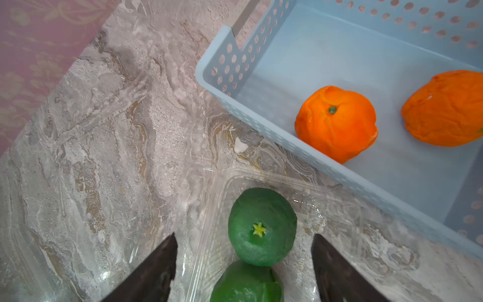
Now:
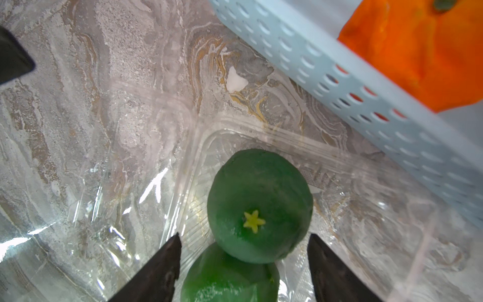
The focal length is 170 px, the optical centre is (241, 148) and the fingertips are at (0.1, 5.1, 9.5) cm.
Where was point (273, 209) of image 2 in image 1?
[271, 221]
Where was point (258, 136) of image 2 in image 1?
[258, 178]
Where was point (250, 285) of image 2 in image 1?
[260, 284]
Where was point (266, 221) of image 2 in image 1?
[267, 229]
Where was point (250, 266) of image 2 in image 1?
[260, 270]
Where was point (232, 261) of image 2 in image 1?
[247, 267]
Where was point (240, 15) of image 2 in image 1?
[235, 113]
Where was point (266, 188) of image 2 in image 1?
[265, 207]
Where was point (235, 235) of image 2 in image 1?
[248, 242]
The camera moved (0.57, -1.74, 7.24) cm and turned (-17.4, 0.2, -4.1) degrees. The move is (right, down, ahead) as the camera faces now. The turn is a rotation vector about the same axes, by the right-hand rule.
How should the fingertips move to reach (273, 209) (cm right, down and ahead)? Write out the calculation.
In image 1: (271, 221)
Lens distortion: small
With the camera's turn undone = (271, 221) rotated by (17.4, -0.2, 4.1) degrees = (265, 167)
Disparity in y = 167 − 209 = -42 px
Pixels from centre = 167 − 148 = 19 px
Depth = (focal length × move down − pixels from centre × move ahead) ÷ disparity = (170 × (-1.74) − 19 × 7.24) ÷ (-42) = (-295.8 − 137.56) ÷ (-42) = -433.36 ÷ (-42) = 10.3 cm
Right of the camera ≈ 2.0 cm
Down from the camera ≈ 3.5 cm
From the fingertips = (right, down, depth) − fingertips = (2.0, 3.5, 10.3) − (0.1, 5.1, 9.5) = (1.9, -1.6, 0.8) cm
Between the fingers? maybe
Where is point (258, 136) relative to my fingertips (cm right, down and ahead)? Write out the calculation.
In image 1: (258, 178)
Lens distortion: small
With the camera's turn undone = (258, 178) rotated by (17.4, -0.2, 4.1) degrees = (257, 127)
Disparity in y = 127 − 136 = -9 px, too small to triangulate
Estimated depth ≈ 15.1 cm
Right of the camera = (x − centre x) × depth ÷ focal length = (258 − 241) × 15.1 ÷ 170 = 1.5 cm
Down from the camera = (y − centre y) × depth ÷ focal length = (136 − 148) × 15.1 ÷ 170 = -1.1 cm
From the fingertips = (right, down, depth) − fingertips = (1.5, -1.1, 15.1) − (0.1, 5.1, 9.5) = (1.4, -6.2, 5.6) cm
Between the fingers? no
